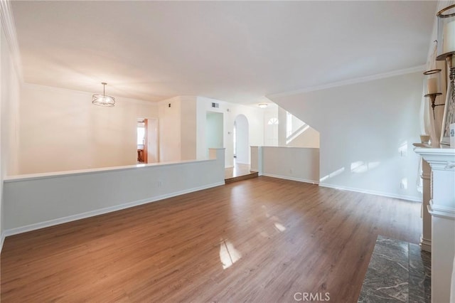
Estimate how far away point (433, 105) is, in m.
2.150
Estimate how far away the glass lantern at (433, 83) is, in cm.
212.3
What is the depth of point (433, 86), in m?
2.123
